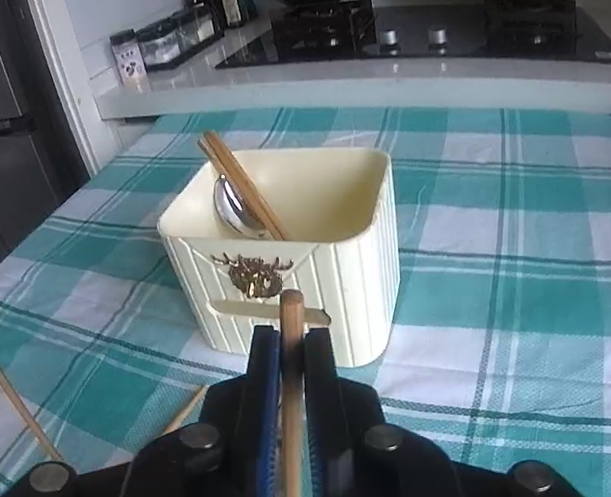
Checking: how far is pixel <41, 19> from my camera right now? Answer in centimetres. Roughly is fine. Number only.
75
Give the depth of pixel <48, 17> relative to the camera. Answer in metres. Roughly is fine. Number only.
0.76
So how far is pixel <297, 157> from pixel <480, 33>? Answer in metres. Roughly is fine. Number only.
0.62
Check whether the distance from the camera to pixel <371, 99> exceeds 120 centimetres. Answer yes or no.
No
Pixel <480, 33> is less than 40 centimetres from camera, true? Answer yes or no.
No
